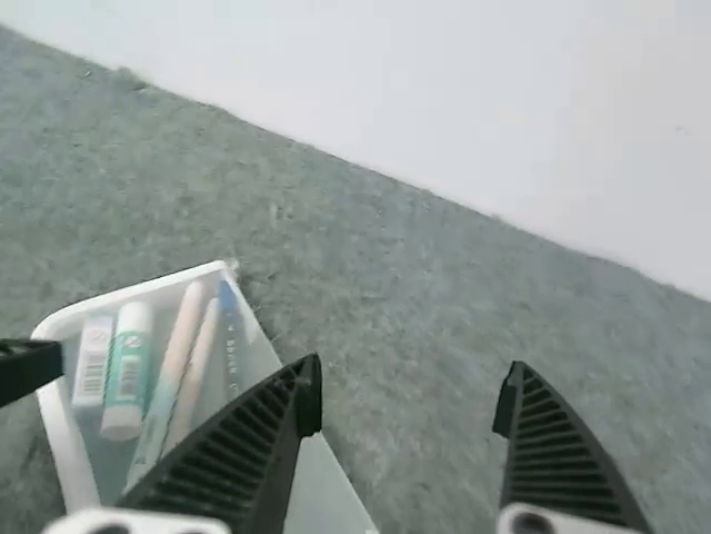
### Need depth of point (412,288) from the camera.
about 38.3 centimeters

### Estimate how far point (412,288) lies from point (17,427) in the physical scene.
about 26.1 centimeters

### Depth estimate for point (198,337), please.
about 32.7 centimeters

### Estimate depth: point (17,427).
about 27.2 centimeters

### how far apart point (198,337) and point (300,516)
about 13.0 centimeters

